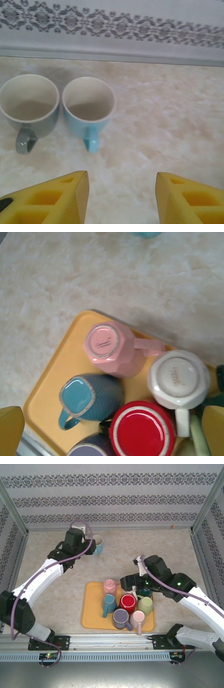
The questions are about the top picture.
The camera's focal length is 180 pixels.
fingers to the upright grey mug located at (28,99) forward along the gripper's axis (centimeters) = 21.6
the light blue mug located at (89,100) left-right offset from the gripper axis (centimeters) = 5.9 left
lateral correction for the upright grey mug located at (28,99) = left
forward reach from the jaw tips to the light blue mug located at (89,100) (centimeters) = 23.7
